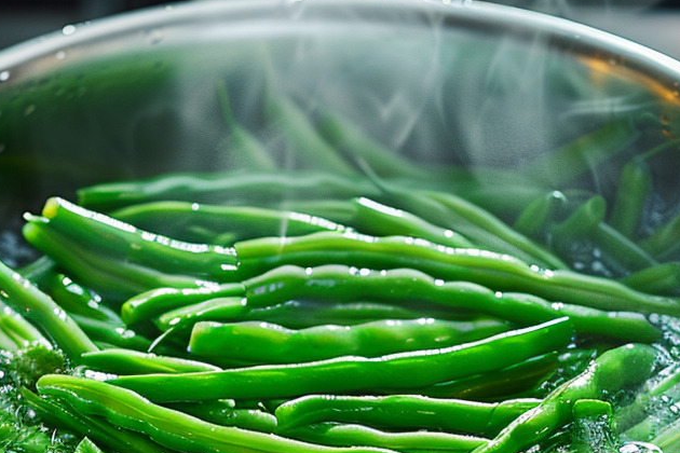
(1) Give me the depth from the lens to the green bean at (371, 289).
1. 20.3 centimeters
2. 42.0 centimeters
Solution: 2.
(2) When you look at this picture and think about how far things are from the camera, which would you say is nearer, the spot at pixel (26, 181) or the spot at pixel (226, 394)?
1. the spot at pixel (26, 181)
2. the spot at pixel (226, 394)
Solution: 2.
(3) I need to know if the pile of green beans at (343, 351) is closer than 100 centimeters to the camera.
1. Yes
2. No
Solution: 1.
